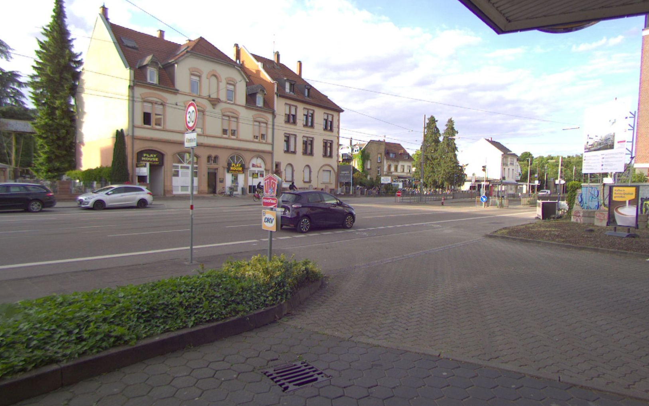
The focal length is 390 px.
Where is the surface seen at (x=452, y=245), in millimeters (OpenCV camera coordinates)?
(3759, 1196, 11589)

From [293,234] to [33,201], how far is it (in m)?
16.6

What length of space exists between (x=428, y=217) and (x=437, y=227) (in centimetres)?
475

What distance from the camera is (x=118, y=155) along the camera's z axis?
31.5 meters

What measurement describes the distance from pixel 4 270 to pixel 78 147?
37427 millimetres

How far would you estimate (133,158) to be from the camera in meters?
32.9

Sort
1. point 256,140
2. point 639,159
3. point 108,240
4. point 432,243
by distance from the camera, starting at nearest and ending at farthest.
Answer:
point 108,240, point 432,243, point 639,159, point 256,140

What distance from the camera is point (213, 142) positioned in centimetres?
3851

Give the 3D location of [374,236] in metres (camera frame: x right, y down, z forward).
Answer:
(1.77, 1.13, 13.92)

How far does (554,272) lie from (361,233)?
7.61 meters

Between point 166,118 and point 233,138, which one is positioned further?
point 233,138

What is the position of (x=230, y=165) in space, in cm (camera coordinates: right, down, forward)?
(-970, -378, 4046)

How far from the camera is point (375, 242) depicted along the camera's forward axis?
12089 millimetres

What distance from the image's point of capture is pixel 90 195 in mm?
23453

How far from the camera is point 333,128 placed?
2092 inches

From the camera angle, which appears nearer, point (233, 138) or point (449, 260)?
point (449, 260)

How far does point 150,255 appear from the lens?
9.40 m

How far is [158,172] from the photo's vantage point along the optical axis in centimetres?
3564

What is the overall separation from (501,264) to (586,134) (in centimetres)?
1442

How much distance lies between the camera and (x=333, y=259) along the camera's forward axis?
30.8 ft

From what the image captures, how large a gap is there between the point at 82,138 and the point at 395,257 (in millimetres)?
39314

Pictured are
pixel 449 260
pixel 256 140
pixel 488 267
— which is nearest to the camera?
pixel 488 267

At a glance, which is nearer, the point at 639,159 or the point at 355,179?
the point at 639,159
